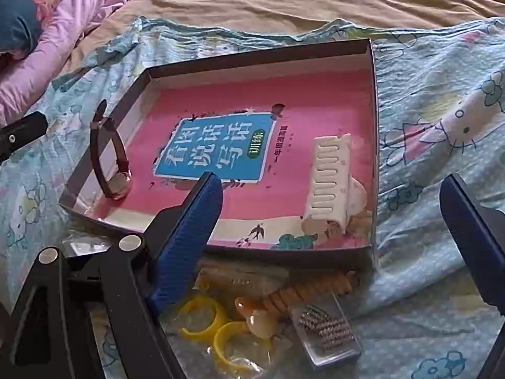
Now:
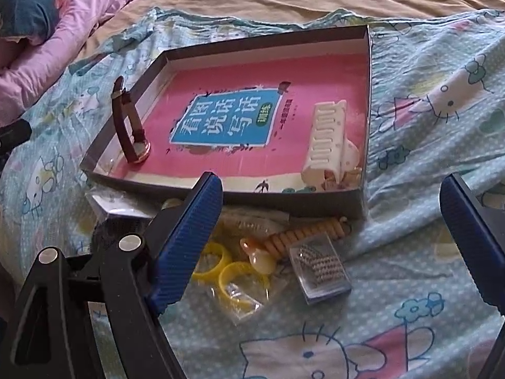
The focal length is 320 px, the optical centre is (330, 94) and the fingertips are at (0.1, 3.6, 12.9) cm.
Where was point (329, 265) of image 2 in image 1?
[337, 329]
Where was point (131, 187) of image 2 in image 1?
[111, 230]
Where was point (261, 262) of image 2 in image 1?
[260, 323]
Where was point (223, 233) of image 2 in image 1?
[216, 288]
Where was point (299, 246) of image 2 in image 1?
[303, 307]
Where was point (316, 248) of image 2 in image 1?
[321, 308]
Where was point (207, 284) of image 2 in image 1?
[201, 344]
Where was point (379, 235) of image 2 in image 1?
[392, 290]
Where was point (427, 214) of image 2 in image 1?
[445, 265]
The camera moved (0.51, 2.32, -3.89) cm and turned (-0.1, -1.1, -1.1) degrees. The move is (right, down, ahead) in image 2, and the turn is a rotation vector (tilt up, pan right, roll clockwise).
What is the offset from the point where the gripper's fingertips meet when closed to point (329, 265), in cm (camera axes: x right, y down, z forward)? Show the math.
Match in image 1: (337, 329)
Lens distortion: too large to triangulate
Depth by eye ≈ 18.5 cm
Right of the camera ≈ -0.1 cm
Down from the camera ≈ 11.0 cm
From the fingertips = (right, down, depth) − fingertips = (-0.1, 11.0, 18.5) − (0.1, 3.6, 12.9) = (-0.2, 7.4, 5.6) cm
Between the fingers? no
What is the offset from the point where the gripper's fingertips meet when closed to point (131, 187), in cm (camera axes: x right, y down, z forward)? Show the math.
Match in image 1: (111, 230)
Lens distortion: too large to triangulate
Depth by eye ≈ 24.6 cm
Right of the camera ≈ -18.5 cm
Down from the camera ≈ 8.6 cm
From the fingertips = (right, down, depth) − fingertips = (-18.5, 8.6, 24.6) − (0.1, 3.6, 12.9) = (-18.6, 5.0, 11.7) cm
Between the fingers? no
